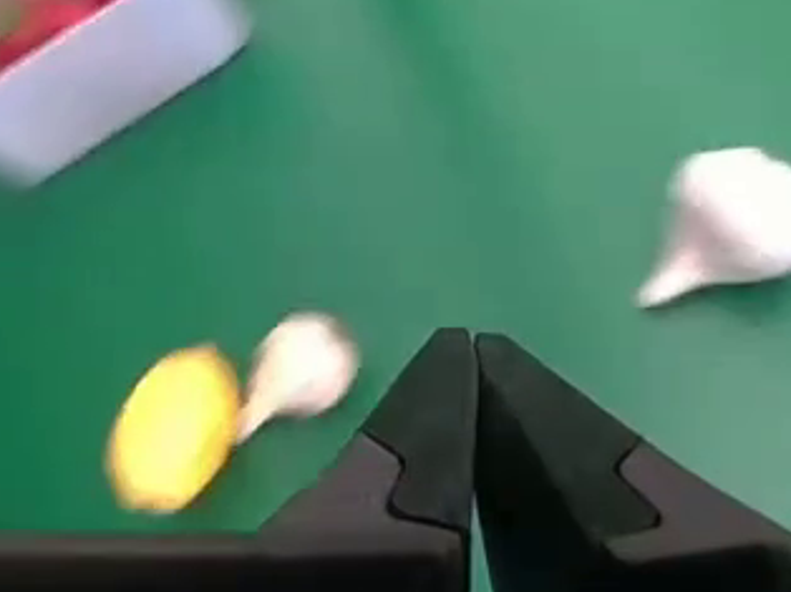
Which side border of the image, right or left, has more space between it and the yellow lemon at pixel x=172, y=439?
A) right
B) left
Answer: A
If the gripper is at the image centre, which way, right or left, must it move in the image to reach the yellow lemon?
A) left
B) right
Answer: A
